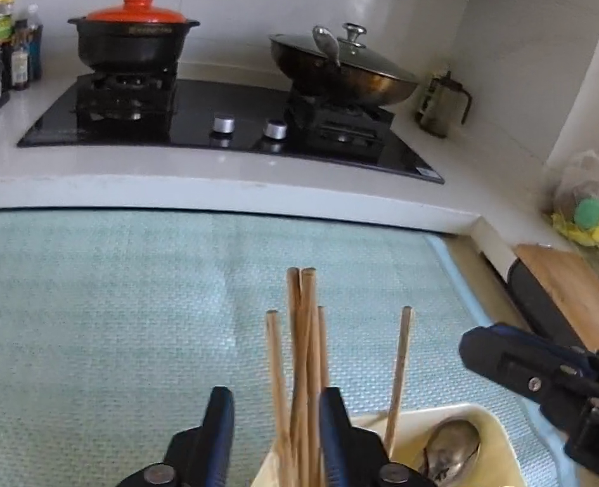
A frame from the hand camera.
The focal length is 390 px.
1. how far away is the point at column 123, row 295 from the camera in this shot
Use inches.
15.1 inches.
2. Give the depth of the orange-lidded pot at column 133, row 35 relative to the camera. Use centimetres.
Maybe 55.5 centimetres.
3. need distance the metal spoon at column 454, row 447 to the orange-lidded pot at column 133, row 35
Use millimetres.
They're about 707 millimetres apart.
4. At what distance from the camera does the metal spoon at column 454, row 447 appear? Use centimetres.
I'd say 22.8 centimetres.
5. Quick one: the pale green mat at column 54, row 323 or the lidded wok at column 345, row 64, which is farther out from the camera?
That would be the lidded wok.
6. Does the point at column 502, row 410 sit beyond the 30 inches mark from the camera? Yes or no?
No.
